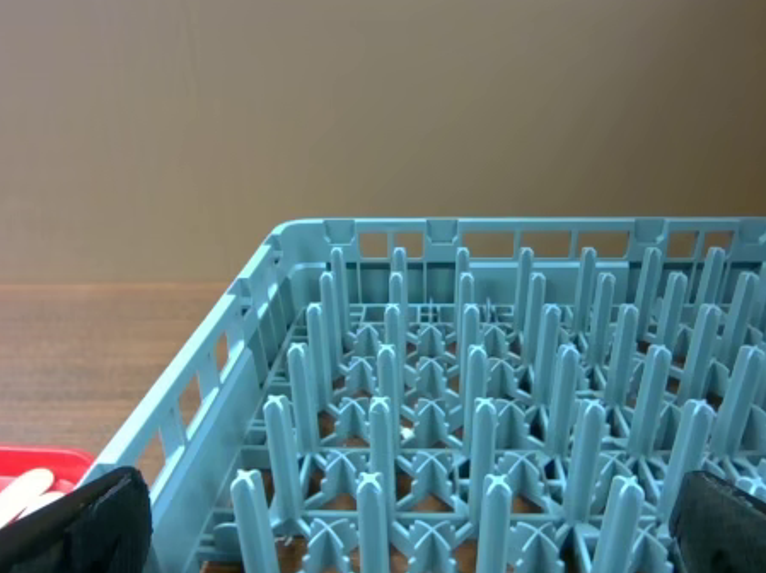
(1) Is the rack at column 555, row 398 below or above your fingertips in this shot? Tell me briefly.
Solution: In the shot, the rack at column 555, row 398 is above the fingertips.
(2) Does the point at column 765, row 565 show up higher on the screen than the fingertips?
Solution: No.
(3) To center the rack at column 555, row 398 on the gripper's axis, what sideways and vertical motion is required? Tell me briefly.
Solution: Go 3.5 in to the right and 5.3 in down.
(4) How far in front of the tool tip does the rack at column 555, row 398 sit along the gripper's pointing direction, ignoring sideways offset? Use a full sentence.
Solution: Along the tool axis, the rack at column 555, row 398 sits beyond the tool tip by 8.7 in.
